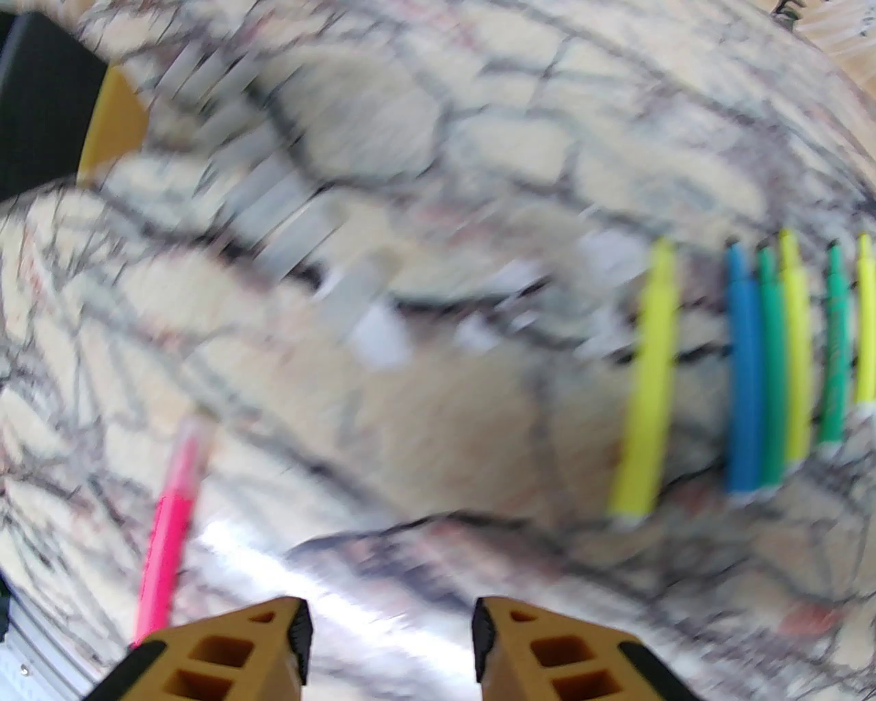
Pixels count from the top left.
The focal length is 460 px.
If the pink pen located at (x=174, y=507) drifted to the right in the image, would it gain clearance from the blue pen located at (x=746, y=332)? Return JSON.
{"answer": "no"}
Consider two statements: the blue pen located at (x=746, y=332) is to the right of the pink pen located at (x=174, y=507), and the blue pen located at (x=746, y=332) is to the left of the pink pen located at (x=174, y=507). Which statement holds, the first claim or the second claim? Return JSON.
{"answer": "the first claim"}
